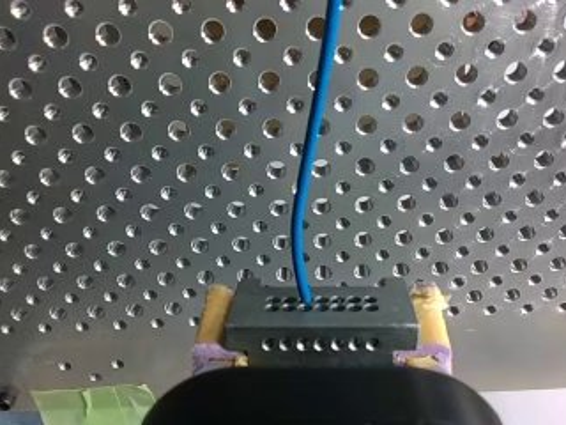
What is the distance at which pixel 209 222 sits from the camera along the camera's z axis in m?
0.255

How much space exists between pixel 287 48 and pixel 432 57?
0.058 m

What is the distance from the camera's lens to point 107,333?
0.294 metres

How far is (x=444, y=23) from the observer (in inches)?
8.01

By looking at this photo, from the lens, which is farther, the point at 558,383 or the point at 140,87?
the point at 558,383

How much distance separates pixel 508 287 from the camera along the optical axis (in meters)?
0.272

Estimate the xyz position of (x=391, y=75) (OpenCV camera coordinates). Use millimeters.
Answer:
(44, -55, 215)

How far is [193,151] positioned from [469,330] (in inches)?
7.01

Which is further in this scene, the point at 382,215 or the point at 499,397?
the point at 499,397

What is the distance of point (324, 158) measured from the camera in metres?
0.235

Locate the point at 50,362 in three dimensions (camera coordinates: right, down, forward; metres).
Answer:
(-0.130, 0.084, 0.306)

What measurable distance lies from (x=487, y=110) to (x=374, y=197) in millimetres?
62

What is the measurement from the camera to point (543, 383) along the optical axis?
1.026 feet

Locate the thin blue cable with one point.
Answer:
(301, 177)

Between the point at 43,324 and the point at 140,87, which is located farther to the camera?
the point at 43,324

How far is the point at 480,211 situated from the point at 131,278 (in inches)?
6.96

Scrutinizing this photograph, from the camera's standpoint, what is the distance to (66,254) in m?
0.266

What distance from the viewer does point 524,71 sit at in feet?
0.702
